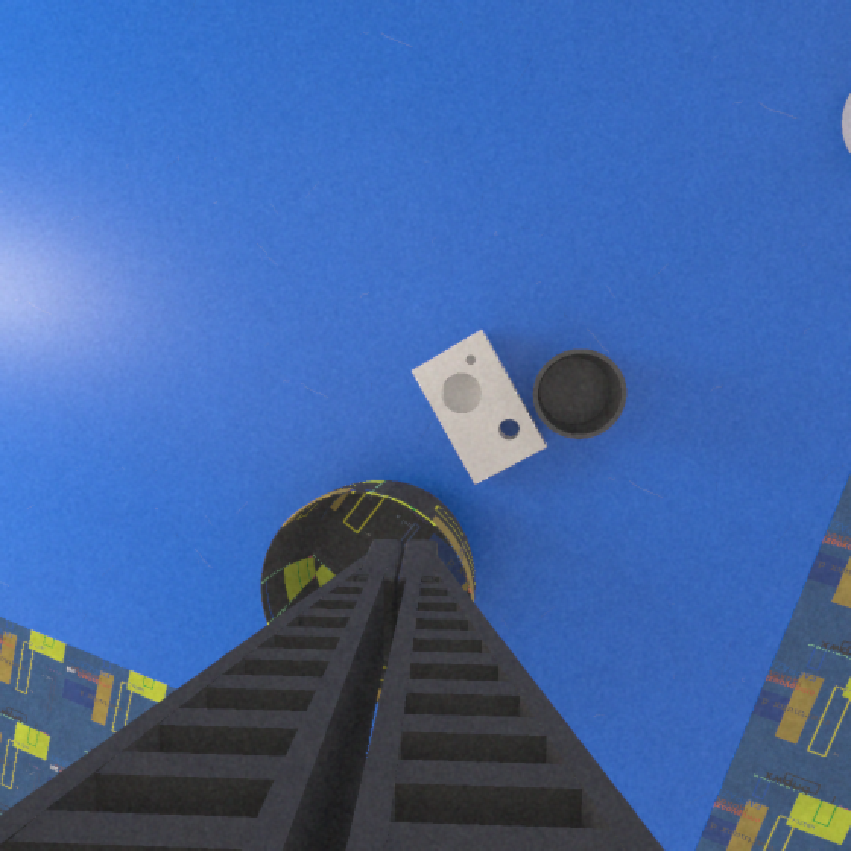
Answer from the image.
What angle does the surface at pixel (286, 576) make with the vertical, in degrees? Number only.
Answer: 5
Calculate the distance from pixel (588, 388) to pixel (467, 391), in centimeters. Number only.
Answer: 10
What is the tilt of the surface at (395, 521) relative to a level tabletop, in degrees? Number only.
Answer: 0
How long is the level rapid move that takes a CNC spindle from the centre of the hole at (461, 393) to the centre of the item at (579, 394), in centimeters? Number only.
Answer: 9
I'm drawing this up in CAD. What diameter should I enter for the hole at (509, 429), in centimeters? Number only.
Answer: 2
